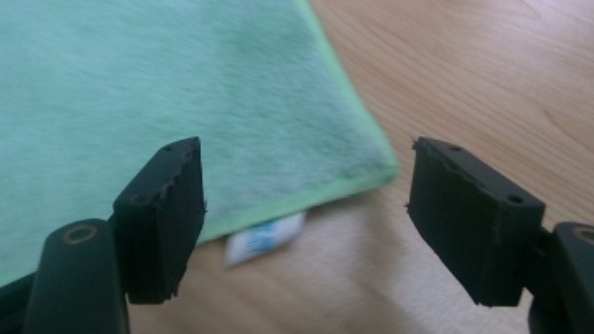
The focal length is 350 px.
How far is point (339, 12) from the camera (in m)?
0.160
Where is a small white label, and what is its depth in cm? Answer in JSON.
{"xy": [265, 238], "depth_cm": 11.7}
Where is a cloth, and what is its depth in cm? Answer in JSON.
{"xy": [130, 69], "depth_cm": 14.5}
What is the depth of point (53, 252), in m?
0.060
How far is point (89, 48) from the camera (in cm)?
14.9
